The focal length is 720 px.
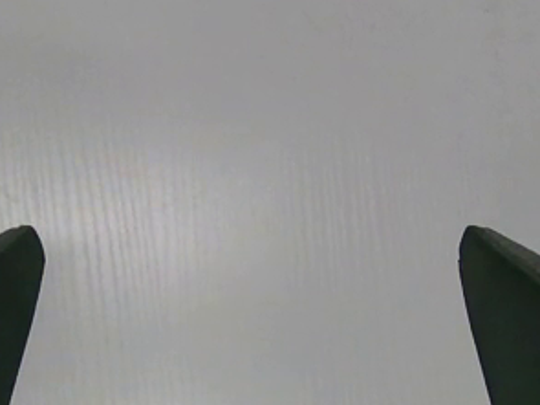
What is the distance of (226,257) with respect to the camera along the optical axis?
31.2cm

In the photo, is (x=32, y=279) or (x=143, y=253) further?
(x=143, y=253)

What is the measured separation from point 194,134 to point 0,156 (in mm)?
81

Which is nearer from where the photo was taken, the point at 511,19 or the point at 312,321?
the point at 312,321

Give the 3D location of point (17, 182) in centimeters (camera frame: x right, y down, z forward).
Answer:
(-9.7, -0.7, 26.7)

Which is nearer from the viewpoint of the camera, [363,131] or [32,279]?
[32,279]

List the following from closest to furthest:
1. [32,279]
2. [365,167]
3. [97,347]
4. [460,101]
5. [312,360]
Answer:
[32,279], [97,347], [312,360], [365,167], [460,101]

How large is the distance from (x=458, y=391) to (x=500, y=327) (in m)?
0.271

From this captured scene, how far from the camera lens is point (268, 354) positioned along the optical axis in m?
0.321

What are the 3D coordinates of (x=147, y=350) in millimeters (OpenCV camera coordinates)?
(-52, 60, 292)

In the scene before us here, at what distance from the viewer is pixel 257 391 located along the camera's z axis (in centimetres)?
31.8

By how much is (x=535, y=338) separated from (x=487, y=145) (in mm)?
305

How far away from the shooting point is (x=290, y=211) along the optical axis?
331 mm

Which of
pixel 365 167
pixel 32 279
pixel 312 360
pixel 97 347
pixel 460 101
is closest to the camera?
pixel 32 279

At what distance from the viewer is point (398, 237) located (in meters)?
0.365

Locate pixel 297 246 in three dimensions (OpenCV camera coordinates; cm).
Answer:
(1.0, 2.1, 33.2)

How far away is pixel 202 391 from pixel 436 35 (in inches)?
8.73

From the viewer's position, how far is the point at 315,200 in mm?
339

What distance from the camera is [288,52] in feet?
1.098

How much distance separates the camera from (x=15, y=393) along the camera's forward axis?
0.264 meters

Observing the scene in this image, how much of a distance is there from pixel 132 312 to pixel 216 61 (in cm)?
11.4

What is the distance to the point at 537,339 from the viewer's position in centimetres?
11.1

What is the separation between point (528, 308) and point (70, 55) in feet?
0.715
